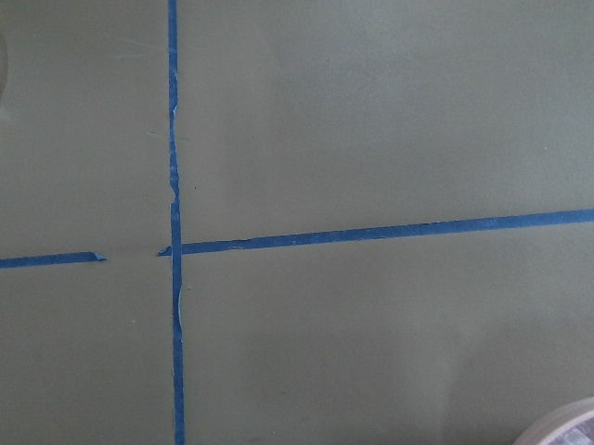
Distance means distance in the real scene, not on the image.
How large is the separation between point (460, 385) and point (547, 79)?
267 mm

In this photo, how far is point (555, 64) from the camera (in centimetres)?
36.5

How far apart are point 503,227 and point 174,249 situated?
0.294m

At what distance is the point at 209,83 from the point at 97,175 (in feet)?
0.478

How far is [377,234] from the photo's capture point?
0.376m

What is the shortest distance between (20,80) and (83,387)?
0.333 metres

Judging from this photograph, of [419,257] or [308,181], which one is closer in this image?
[419,257]

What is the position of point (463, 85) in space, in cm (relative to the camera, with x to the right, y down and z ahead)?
(14.5, -11.9, 37.7)

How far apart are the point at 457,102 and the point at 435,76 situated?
3.1 centimetres

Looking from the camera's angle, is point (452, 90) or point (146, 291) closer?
point (452, 90)

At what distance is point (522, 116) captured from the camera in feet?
1.197

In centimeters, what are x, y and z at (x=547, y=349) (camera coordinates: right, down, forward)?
(19.8, 10.2, 34.0)

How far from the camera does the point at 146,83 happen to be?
43.6 cm

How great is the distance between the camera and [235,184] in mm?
405

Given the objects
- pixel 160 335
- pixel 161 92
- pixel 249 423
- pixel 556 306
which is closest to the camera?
pixel 556 306

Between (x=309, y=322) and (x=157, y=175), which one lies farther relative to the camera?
(x=157, y=175)

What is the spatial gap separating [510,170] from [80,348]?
1.402ft

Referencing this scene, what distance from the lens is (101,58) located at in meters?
0.449

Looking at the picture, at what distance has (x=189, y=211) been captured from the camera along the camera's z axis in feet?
1.347

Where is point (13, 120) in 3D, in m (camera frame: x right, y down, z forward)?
(-0.307, -0.109, 0.461)

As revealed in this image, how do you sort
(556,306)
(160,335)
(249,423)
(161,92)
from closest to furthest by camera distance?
1. (556,306)
2. (249,423)
3. (160,335)
4. (161,92)

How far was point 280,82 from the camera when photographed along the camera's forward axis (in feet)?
1.341

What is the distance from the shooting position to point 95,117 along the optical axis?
442mm
